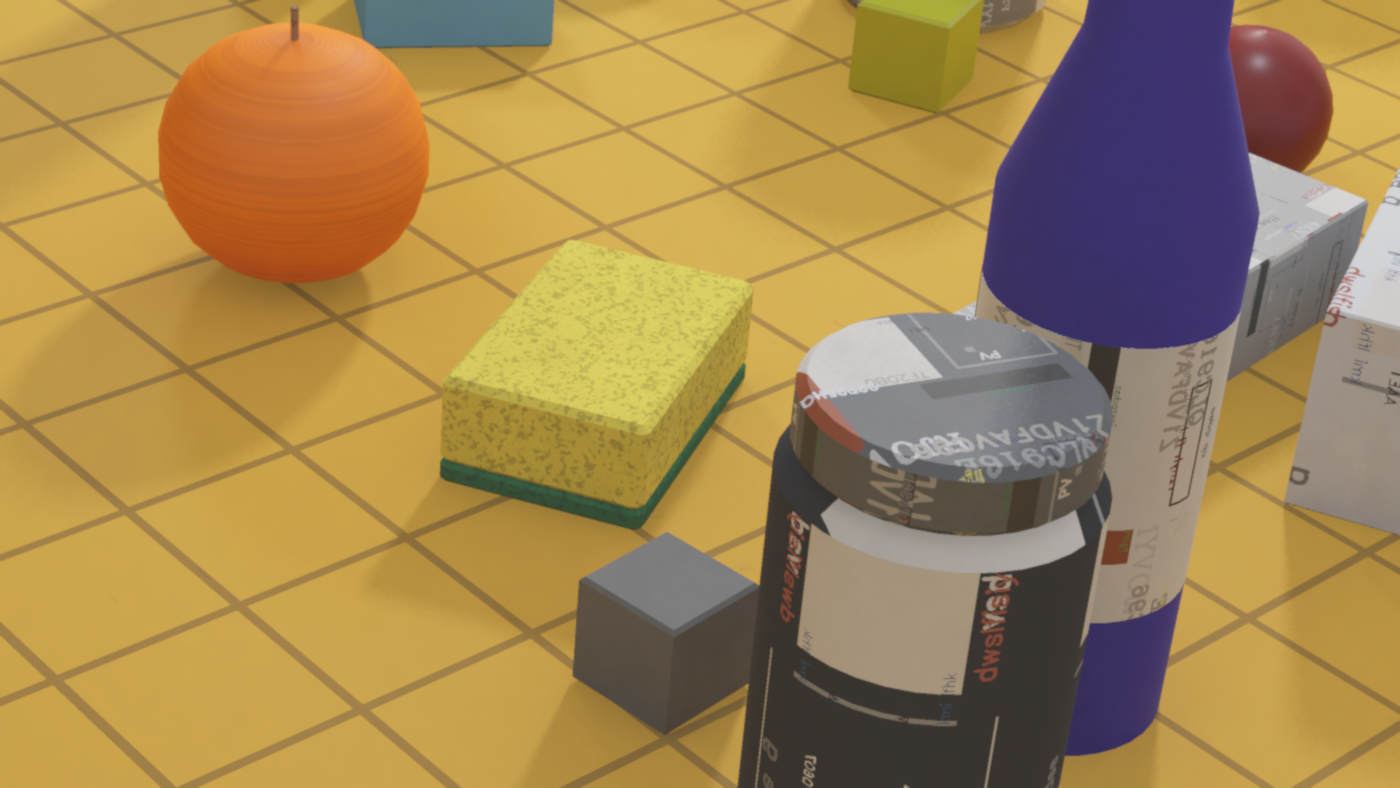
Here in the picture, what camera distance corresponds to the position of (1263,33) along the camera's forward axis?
3.017 ft

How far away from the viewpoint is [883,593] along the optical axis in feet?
1.661

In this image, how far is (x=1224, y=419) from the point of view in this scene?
81.2 centimetres

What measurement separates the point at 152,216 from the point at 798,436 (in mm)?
407

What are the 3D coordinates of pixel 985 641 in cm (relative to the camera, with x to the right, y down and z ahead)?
(5.3, 4.6, 51.0)

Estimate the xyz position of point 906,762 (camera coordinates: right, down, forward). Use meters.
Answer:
(0.039, 0.070, 0.524)

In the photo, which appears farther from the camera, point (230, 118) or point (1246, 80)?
point (1246, 80)

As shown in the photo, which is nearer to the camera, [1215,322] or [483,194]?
[1215,322]

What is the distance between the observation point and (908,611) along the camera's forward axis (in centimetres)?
50.6

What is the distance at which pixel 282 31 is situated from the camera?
816 mm

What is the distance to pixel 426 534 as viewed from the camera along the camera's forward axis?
729 millimetres

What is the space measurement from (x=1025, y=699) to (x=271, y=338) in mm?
351

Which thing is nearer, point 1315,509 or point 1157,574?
point 1157,574

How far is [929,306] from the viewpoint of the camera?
858 millimetres

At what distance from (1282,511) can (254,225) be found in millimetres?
306

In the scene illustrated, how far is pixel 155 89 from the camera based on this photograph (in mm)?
947

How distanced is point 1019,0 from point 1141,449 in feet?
1.462

